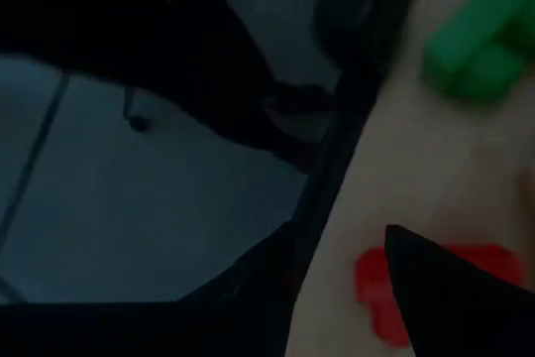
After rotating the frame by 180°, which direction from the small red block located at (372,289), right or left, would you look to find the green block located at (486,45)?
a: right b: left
b
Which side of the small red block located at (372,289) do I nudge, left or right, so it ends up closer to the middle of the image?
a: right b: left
a
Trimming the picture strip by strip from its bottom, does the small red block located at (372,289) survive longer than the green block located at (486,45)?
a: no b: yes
a
